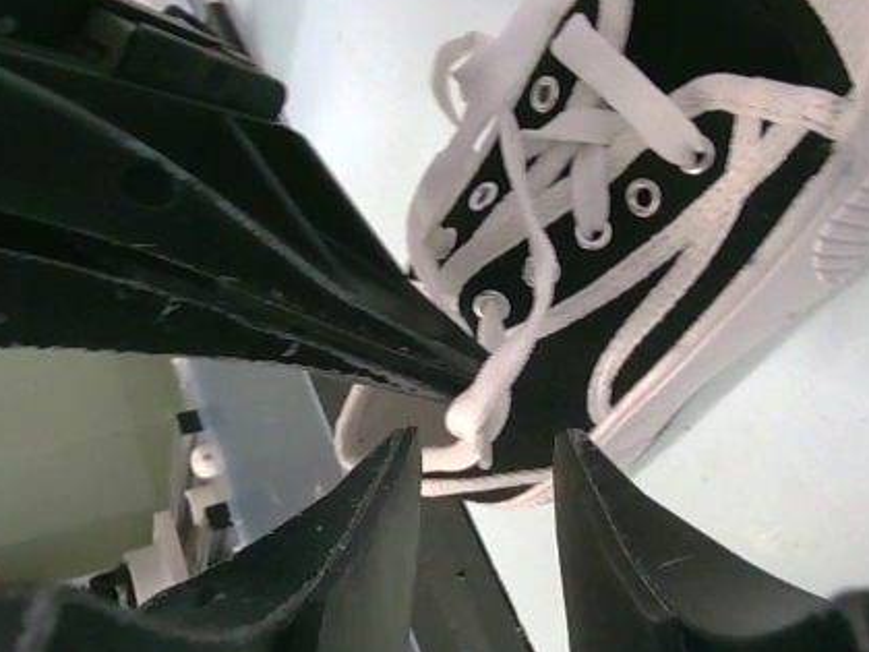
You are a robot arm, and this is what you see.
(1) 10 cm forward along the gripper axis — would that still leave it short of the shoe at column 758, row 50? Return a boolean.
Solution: false
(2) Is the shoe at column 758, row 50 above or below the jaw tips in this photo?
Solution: above
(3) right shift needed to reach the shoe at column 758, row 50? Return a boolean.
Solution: true
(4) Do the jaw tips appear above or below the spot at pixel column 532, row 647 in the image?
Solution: above
